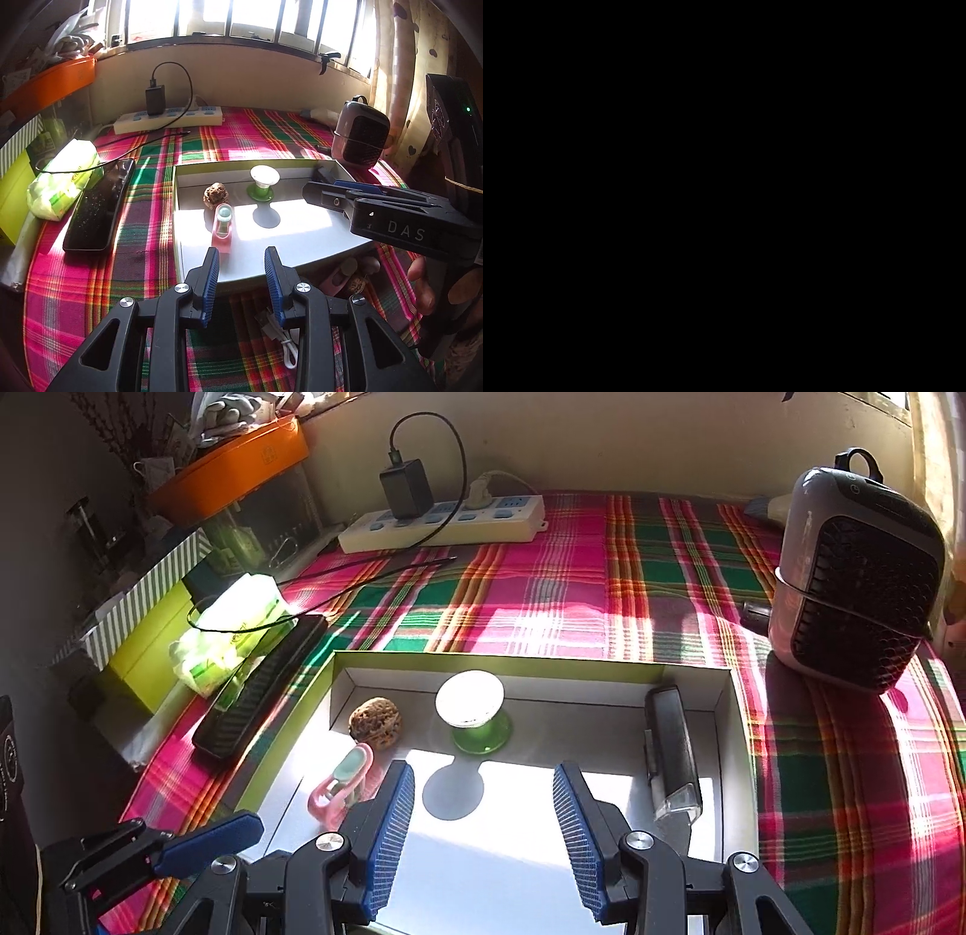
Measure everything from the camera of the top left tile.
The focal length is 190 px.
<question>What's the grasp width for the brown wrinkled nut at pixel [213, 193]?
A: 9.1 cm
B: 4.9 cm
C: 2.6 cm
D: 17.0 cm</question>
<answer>C</answer>
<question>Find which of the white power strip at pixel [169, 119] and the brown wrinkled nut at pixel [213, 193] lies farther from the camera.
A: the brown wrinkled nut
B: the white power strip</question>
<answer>B</answer>
